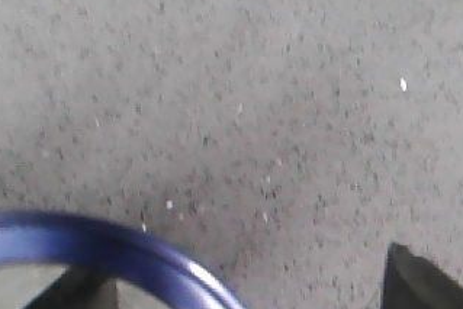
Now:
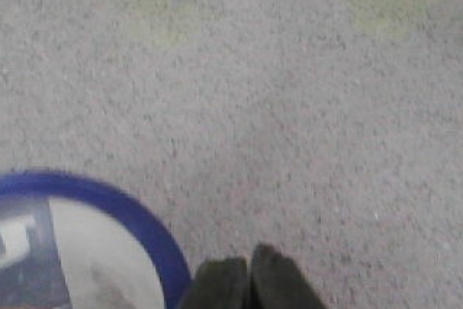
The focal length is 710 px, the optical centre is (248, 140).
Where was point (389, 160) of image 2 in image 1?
[420, 16]
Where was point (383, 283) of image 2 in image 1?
[411, 164]
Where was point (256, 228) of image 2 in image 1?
[262, 102]
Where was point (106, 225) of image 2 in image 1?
moved
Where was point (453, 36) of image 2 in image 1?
out of view
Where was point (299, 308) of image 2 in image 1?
on the gripper
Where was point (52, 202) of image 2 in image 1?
moved
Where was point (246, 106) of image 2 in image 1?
out of view
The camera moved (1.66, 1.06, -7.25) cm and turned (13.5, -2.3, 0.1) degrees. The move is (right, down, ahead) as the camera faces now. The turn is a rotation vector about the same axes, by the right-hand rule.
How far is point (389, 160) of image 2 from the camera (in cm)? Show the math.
Match in image 1: (420, 16)
Lens distortion: small
With the camera's turn undone = (420, 16) rotated by (-13.5, 2.3, -0.1) degrees = (448, 184)
Parallax in x = 448 − 389 = 59 px
Pixels from centre = 448 − 248 = 200 px
Depth = (focal length × move right − pixels from centre × move ahead) ÷ parallax = (710 × 1.66 − 200 × (-7.25)) ÷ 59 = (1178.6 − (-1450)) ÷ 59 = 2628.6 ÷ 59 = 44.6 cm
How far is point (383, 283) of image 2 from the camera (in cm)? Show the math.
Match in image 1: (411, 164)
Lens distortion: small
With the camera's turn undone = (411, 164) rotated by (-13.5, 2.3, -0.1) degrees = (448, 337)
Parallax in x = 448 − 383 = 65 px
Pixels from centre = 448 − 248 = 200 px
Depth = (focal length × move right − pixels from centre × move ahead) ÷ parallax = (710 × 1.66 − 200 × (-7.25)) ÷ 65 = (1178.6 − (-1450)) ÷ 65 = 2628.6 ÷ 65 = 40.4 cm
